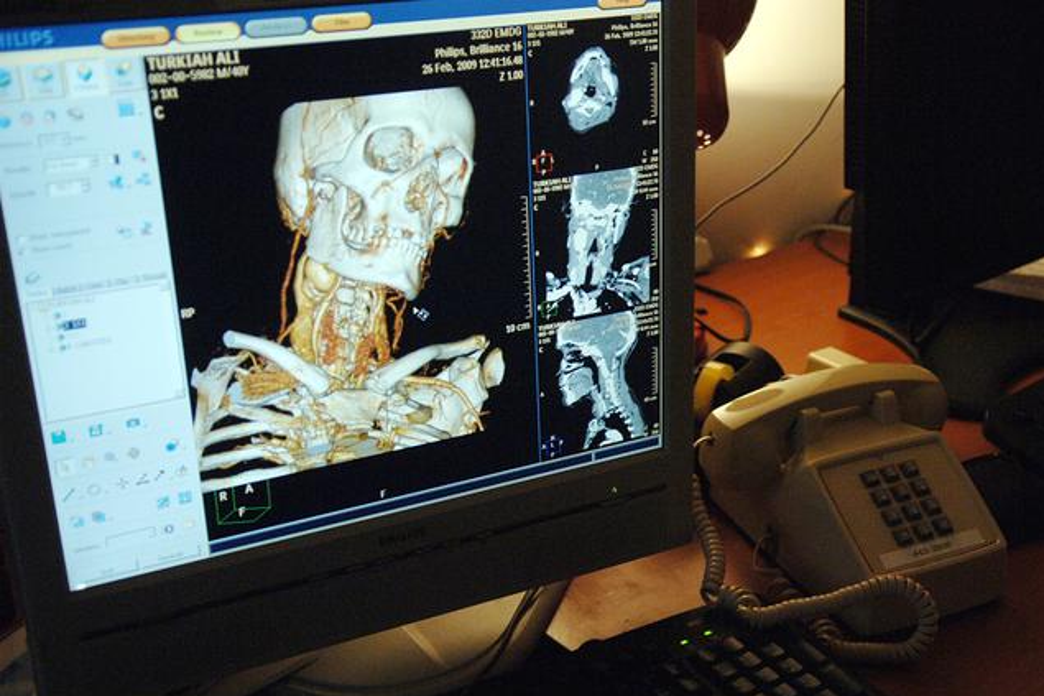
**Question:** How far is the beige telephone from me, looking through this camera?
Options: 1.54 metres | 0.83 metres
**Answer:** 1.54 metres

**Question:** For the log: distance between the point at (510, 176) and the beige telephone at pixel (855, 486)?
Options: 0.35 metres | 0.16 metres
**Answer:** 0.35 metres

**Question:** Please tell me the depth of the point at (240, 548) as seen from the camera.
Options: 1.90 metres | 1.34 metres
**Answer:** 1.34 metres

